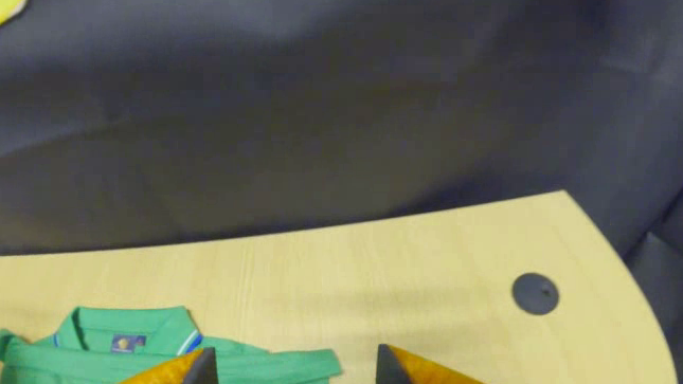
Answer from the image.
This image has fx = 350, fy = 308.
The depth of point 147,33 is 21.9 cm.
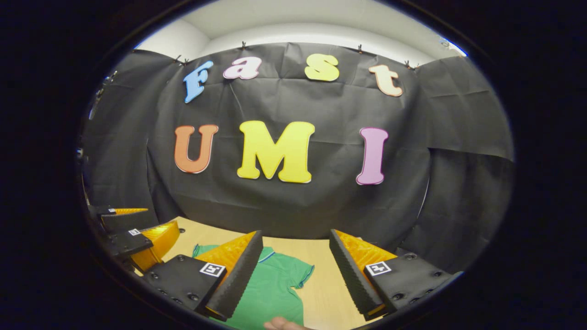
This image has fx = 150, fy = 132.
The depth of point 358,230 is 70.9 cm.
